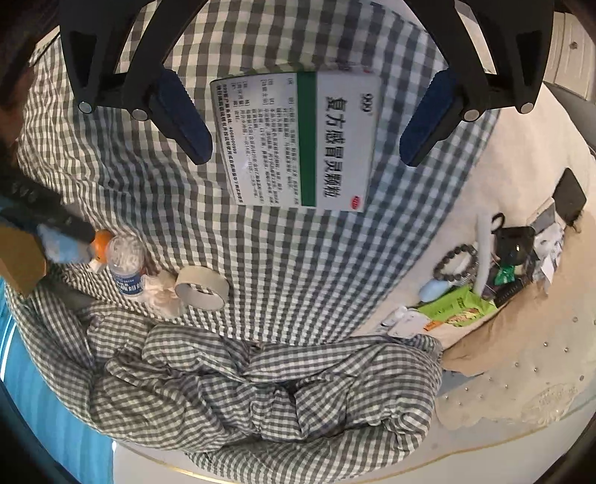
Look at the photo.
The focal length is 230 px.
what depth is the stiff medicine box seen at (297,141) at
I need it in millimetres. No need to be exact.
101 millimetres

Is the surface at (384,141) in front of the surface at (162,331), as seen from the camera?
yep

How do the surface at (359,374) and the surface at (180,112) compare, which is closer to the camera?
the surface at (180,112)

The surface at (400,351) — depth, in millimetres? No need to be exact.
385 millimetres

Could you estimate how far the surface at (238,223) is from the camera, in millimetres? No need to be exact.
252 millimetres

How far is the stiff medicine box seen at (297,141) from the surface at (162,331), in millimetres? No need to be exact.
508 millimetres

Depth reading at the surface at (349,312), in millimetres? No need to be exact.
366 millimetres

